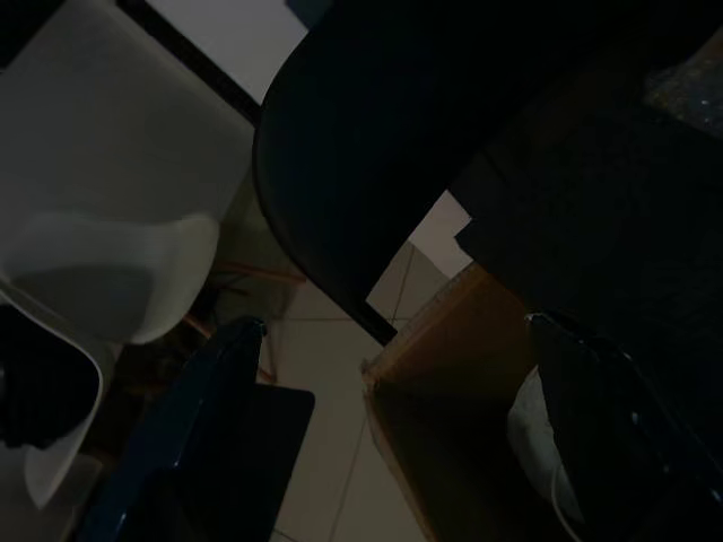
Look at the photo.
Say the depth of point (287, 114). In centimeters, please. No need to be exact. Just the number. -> 41
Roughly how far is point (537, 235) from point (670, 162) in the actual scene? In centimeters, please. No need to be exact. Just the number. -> 8
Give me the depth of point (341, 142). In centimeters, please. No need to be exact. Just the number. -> 42
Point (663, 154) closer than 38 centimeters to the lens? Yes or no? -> Yes
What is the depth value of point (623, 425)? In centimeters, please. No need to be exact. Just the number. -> 7
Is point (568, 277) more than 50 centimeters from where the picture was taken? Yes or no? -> No
